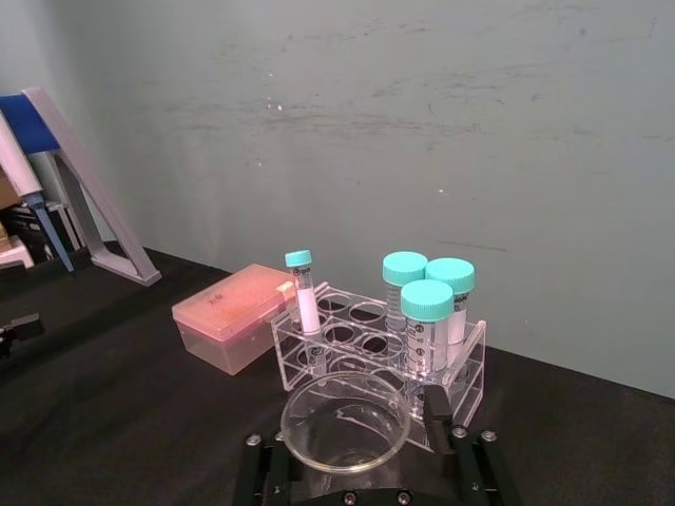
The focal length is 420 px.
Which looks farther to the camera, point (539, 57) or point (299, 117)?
point (299, 117)

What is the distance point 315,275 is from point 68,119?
100.5 centimetres

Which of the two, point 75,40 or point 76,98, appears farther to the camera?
point 76,98

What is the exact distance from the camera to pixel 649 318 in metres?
0.574

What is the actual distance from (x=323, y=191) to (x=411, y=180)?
195mm

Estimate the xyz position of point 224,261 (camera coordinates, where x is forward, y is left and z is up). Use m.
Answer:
(1.128, 0.306, -0.022)

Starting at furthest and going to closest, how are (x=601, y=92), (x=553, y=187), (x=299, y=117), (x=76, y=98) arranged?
(x=76, y=98), (x=299, y=117), (x=553, y=187), (x=601, y=92)

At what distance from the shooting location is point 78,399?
1.292 ft

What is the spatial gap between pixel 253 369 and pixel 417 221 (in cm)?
42.2

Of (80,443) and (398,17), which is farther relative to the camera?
(398,17)

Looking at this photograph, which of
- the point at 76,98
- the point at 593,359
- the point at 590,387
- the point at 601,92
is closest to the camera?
the point at 590,387

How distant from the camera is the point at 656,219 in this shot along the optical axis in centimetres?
52.1

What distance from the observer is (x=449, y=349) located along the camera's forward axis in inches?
11.09

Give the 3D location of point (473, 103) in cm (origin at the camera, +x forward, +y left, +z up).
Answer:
(58.9, -19.4, 21.4)

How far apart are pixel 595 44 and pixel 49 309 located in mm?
769

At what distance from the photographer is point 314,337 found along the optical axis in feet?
1.117

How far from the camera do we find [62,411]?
38.0cm

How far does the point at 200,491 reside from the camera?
0.293 meters

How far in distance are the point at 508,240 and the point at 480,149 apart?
14.9 centimetres

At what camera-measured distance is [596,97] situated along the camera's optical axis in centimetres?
50.3

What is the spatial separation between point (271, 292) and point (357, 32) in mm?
450

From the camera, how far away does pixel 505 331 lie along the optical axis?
713 mm

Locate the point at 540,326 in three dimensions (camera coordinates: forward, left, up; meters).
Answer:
(0.672, -0.331, -0.118)
